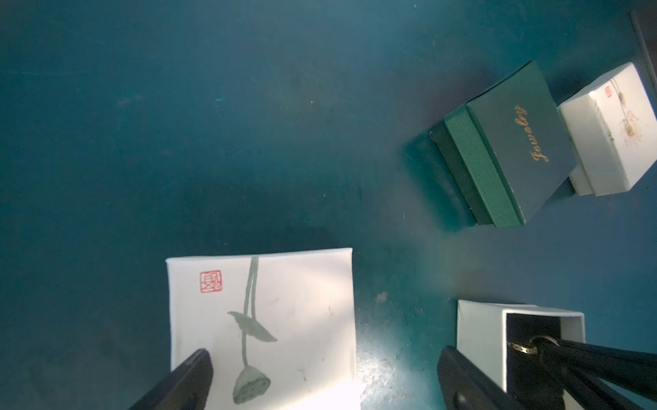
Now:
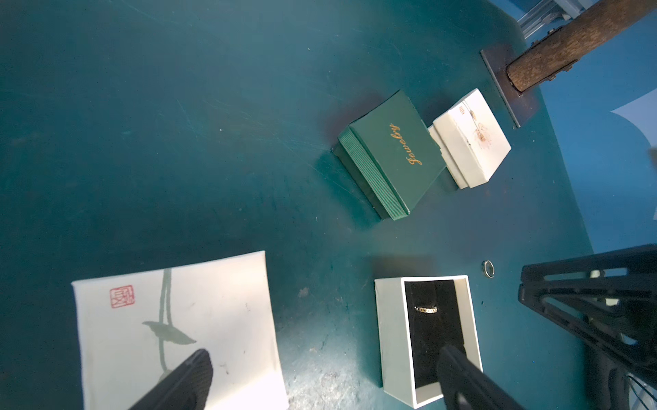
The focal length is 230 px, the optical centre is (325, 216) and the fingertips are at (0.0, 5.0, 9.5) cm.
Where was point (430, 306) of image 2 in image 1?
[526, 344]
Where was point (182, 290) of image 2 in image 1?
[267, 282]
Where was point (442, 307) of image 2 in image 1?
[541, 346]
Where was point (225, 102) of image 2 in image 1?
[318, 69]
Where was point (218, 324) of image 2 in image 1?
[299, 324]
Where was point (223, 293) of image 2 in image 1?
[307, 291]
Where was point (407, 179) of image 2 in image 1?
[528, 179]
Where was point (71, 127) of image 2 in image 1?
[169, 90]
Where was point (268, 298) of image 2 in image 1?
[352, 303]
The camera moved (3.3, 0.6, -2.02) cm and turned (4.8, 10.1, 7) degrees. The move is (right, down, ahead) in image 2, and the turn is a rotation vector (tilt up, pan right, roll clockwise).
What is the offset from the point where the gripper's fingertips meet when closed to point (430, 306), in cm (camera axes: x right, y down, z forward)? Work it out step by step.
In image 1: (526, 344)
Lens distortion: small
Without the rotation = (526, 344) rotated by (-4.8, -10.1, -7) degrees = (483, 330)
Shift in x = 483 - 430 = 53 px
Pixels from centre = 483 - 325 = 158 px
Depth = (focal length · move right - pixels from centre · move ahead) / shift = (230 · 3.3 - 158 · (-2.02)) / 53 = (759 - (-319.16)) / 53 = 1078.16 / 53 = 20.3 cm
Right of the camera ≈ 9.3 cm
Down from the camera ≈ 7.5 cm
Offset = (right, down, depth) - fingertips = (9.3, 7.5, 20.3) - (0.0, 5.0, 9.5) = (9.3, 2.5, 10.8) cm
Would closing now pinch that exact spot? no
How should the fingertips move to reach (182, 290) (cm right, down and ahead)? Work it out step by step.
In image 1: (267, 282)
Lens distortion: small
Without the rotation = (267, 282) rotated by (-4.8, -10.1, -7) degrees = (230, 318)
Shift in x = 230 - 182 = 48 px
Pixels from centre = 230 - 325 = -95 px
Depth = (focal length · move right - pixels from centre · move ahead) / shift = (230 · 3.3 - (-95) · (-2.02)) / 48 = (759 - 191.9) / 48 = 567.1 / 48 = 11.8 cm
Right of the camera ≈ -7.4 cm
Down from the camera ≈ 3.6 cm
Offset = (right, down, depth) - fingertips = (-7.4, 3.6, 11.8) - (0.0, 5.0, 9.5) = (-7.4, -1.4, 2.3) cm
Would closing now pinch that exact spot? no
